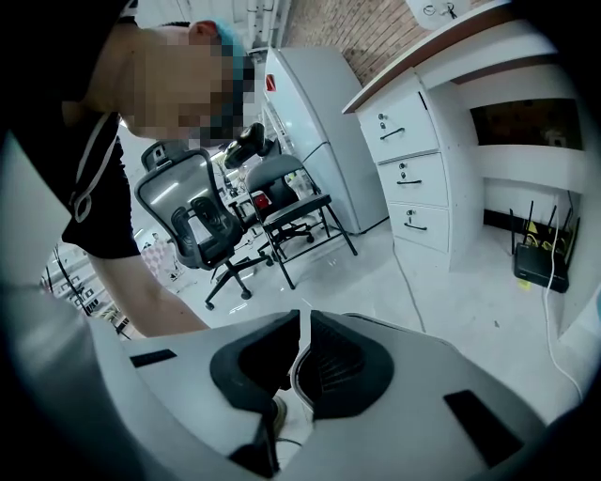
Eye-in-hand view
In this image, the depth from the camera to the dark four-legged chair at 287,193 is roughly 48.9 inches.
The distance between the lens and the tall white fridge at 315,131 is 29.2 inches.
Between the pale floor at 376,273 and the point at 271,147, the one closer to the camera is the pale floor at 376,273.
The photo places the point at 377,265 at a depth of 26.6 inches.
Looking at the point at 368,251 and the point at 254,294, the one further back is the point at 254,294.
